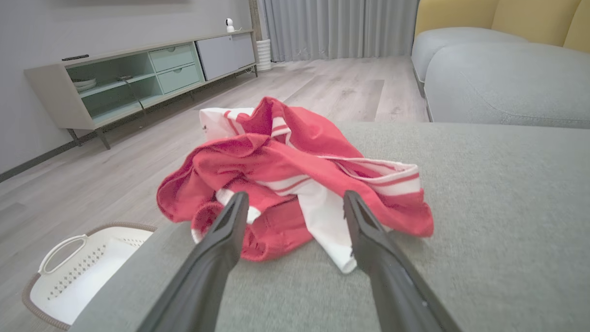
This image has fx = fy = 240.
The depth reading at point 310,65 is 3.25 metres.
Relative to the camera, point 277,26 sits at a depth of 3.61 metres.
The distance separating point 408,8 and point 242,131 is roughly 3.65 metres.
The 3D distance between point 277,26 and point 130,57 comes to 2.57 metres.
